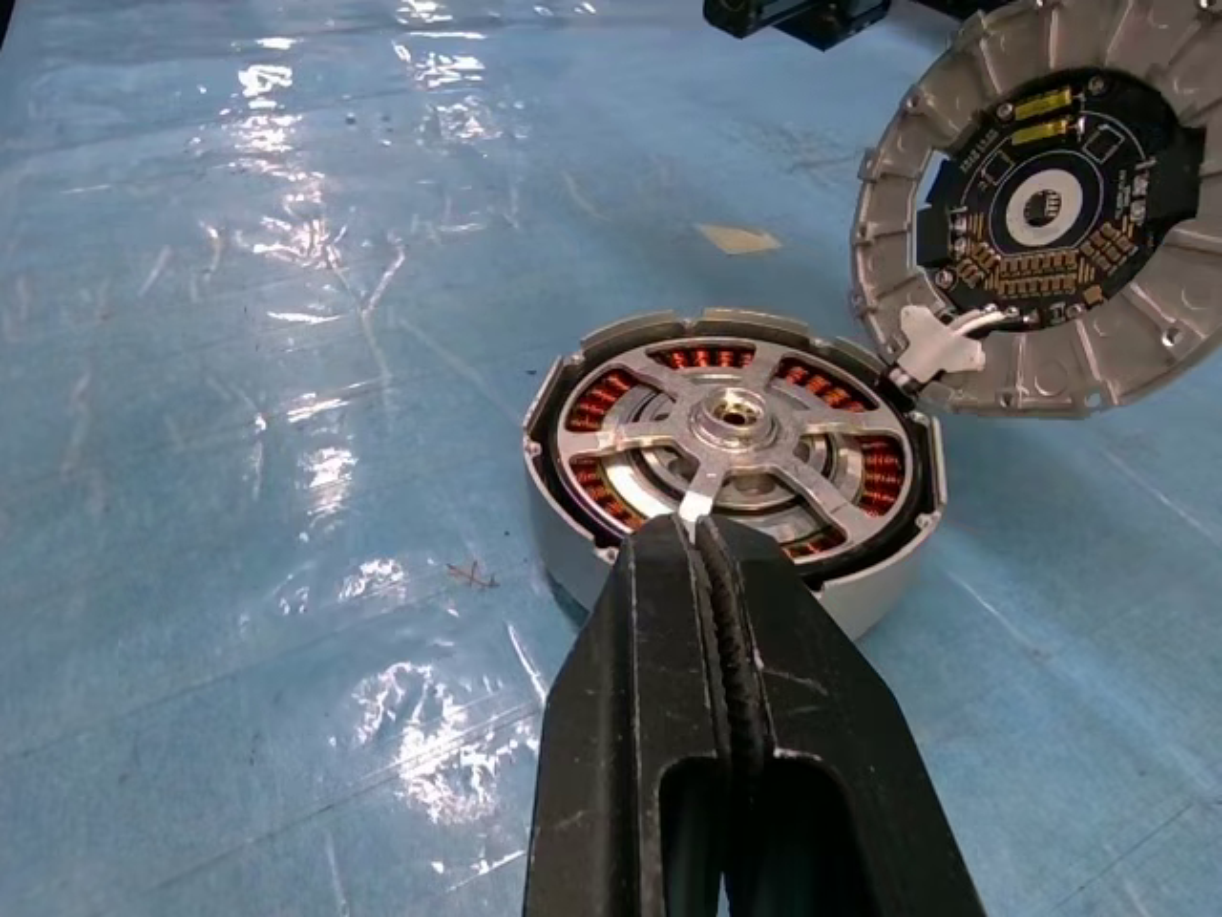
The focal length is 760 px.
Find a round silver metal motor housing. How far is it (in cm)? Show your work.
Position in the image: (736, 415)
Edge pixels: (525, 443), (944, 490)
Span in pixels = √((944 - 525)² + (490 - 443)²) = 422 px
Actual span ≈ 9.0 cm
Depth = focal length · actual span / span in pixels = 760 · 9.0 / 422 = 16.2 cm
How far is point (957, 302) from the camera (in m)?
0.173
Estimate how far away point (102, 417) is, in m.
0.212
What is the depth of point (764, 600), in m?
0.075
